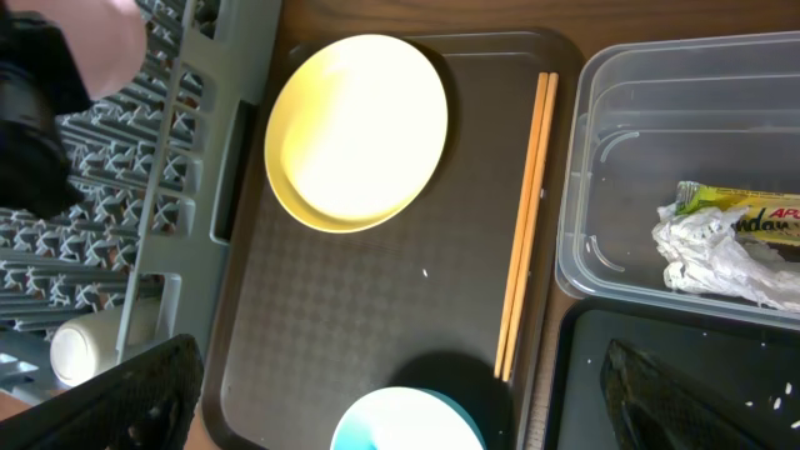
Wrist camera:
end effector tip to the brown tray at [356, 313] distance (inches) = 10.6
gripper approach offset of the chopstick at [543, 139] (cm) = 24.2
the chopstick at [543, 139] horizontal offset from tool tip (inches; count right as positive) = +4.4
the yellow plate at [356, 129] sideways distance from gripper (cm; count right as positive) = -4.0
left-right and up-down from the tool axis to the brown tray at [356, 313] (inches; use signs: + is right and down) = [-1.4, +5.9]
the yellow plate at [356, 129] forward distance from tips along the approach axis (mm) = 315
